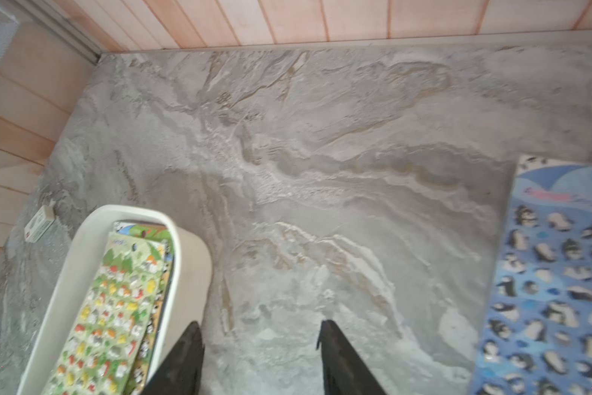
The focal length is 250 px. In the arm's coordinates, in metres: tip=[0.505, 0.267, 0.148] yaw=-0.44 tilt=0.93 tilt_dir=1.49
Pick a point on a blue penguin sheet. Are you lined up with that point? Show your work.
Blue penguin sheet: pixel (562, 301)
Going straight down, the gripper lands at: (337, 319)
Offset right in the image ≈ 0.134 m
Offset up in the image ≈ 0.012 m
Image right, in the arm's axes = (cos(yaw), sin(yaw)) = (cos(-0.44), sin(-0.44)) = (0.905, -0.426)
Image up, in the arm's axes = (-sin(yaw), cos(yaw)) = (0.426, 0.905)
Move = offset right × image right + offset up × image up = 0.134 × (0.905, -0.426) + 0.012 × (0.426, 0.905) = (0.126, -0.046) m
Target = tip + move = (0.505, 0.267) + (0.126, -0.046) = (0.631, 0.221) m
Length of the move = √(0.126² + (-0.046)²) = 0.134 m
Lined up (within 0.02 m)? 0.134 ≥ 0.02, so no
